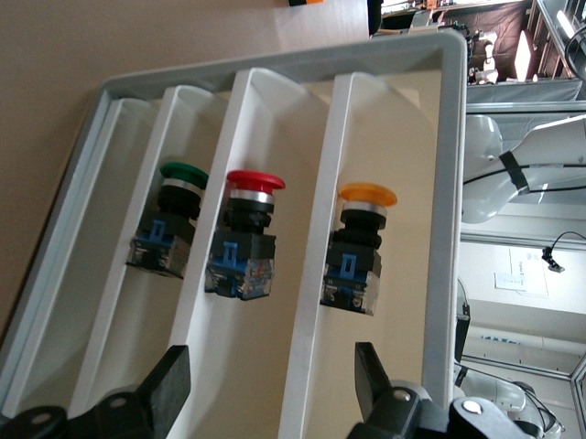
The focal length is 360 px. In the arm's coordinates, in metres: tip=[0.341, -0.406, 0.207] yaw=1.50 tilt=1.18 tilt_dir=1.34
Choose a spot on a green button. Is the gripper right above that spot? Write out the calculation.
Green button: at (172, 224)
Going straight down, the gripper lands: left of the picture
Gap right in the picture ≈ 0.050 m
Gap up in the picture ≈ 0.045 m
Picture right, in the arm's axes = (cos(yaw), sin(yaw)) = (cos(1.50), sin(1.50)) = (0.071, 0.997)
Picture up, in the arm's axes = (-sin(yaw), cos(yaw)) = (-0.997, 0.071)
Move = gap right × picture right + gap up × picture up = 0.050 × (0.071, 0.997) + 0.045 × (-0.997, 0.071) = (-0.041, 0.053) m
New position = tip + move = (0.341, -0.406) + (-0.041, 0.053) = (0.300, -0.353) m
Distance to move = √((-0.041)² + 0.053²) = 0.067 m
Lined up (within 0.02 m)? 0.067 ≥ 0.02, so no
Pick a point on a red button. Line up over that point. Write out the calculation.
Red button: at (245, 240)
Going straight down, the gripper lands: left of the picture
Gap right in the picture ≈ 0.043 m
Gap up in the picture ≈ 0.041 m
Picture right, in the arm's axes = (cos(yaw), sin(yaw)) = (cos(1.50), sin(1.50)) = (0.071, 0.997)
Picture up, in the arm's axes = (-sin(yaw), cos(yaw)) = (-0.997, 0.071)
Move = gap right × picture right + gap up × picture up = 0.043 × (0.071, 0.997) + 0.041 × (-0.997, 0.071) = (-0.038, 0.046) m
New position = tip + move = (0.341, -0.406) + (-0.038, 0.046) = (0.303, -0.360) m
Distance to move = √((-0.038)² + 0.046²) = 0.060 m
Lined up before the move (within 0.02 m)? 0.060 ≥ 0.02, so no
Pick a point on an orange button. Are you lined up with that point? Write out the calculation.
Orange button: at (356, 248)
Going straight down, the gripper lands: left of the picture
Gap right in the picture ≈ 0.068 m
Gap up in the picture ≈ 0.036 m
Picture right, in the arm's axes = (cos(yaw), sin(yaw)) = (cos(1.50), sin(1.50)) = (0.071, 0.997)
Picture up, in the arm's axes = (-sin(yaw), cos(yaw)) = (-0.997, 0.071)
Move = gap right × picture right + gap up × picture up = 0.068 × (0.071, 0.997) + 0.036 × (-0.997, 0.071) = (-0.031, 0.070) m
New position = tip + move = (0.341, -0.406) + (-0.031, 0.070) = (0.310, -0.336) m
Distance to move = √((-0.031)² + 0.070²) = 0.077 m
Lined up (within 0.02 m)? 0.077 ≥ 0.02, so no
